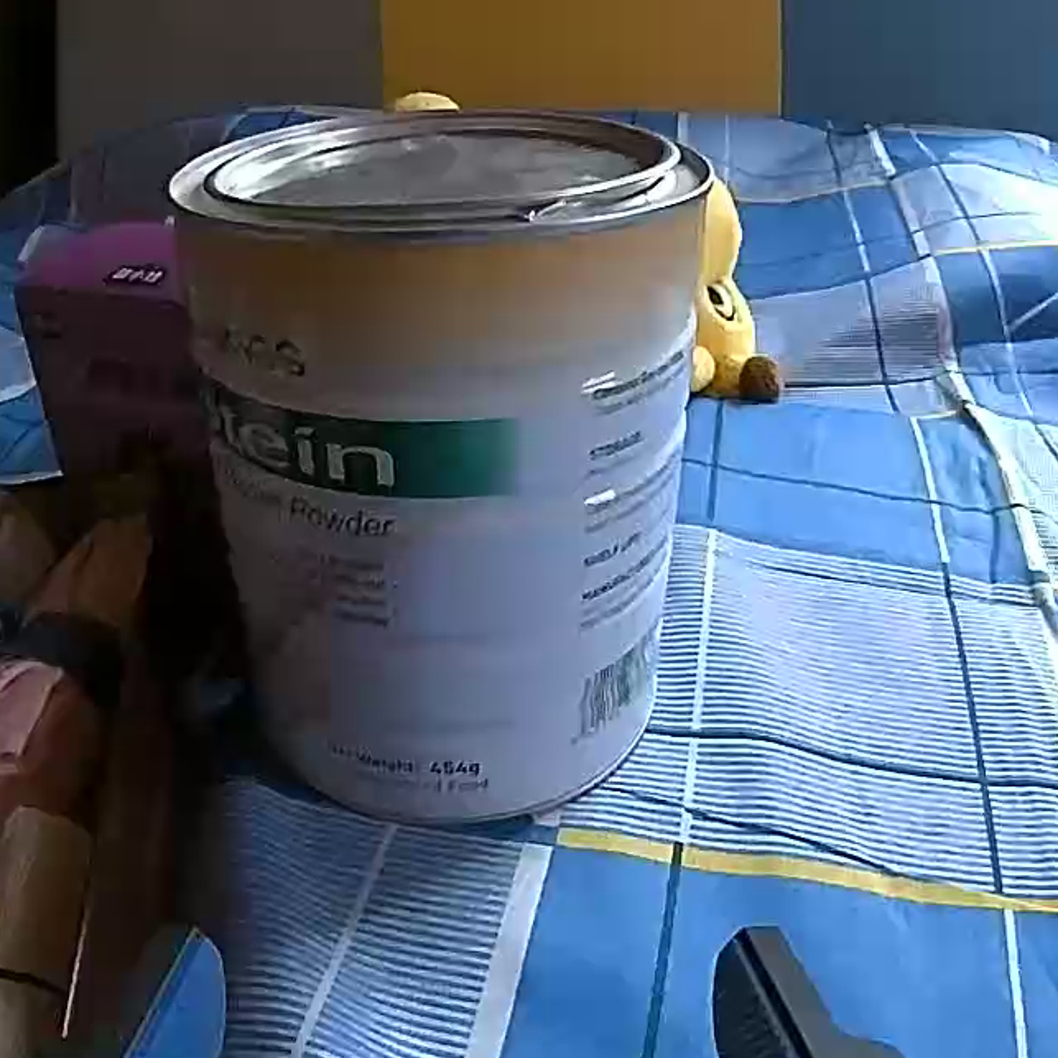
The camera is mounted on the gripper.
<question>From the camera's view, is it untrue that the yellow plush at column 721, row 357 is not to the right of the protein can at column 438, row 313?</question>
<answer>Yes</answer>
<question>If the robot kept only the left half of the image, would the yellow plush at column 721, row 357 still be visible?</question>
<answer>No</answer>
